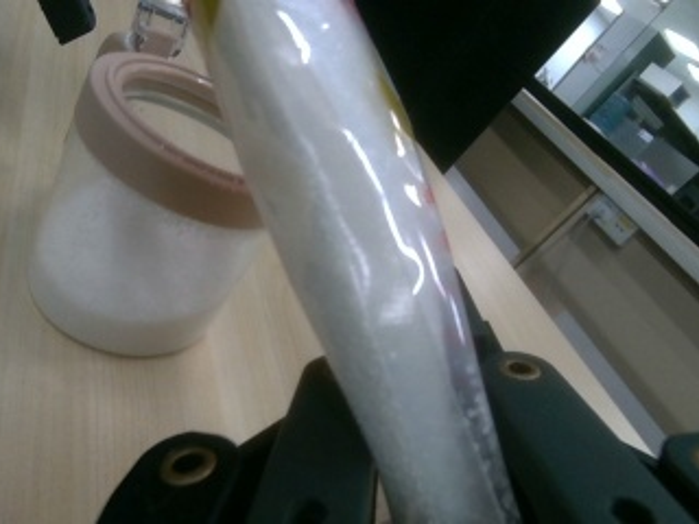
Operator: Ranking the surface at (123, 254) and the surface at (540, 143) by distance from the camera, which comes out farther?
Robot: The surface at (540, 143)
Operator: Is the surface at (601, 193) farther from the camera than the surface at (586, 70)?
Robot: No
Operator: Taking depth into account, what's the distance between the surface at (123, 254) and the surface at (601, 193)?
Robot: Around 1.51 m
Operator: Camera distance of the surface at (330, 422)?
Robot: Around 0.07 m
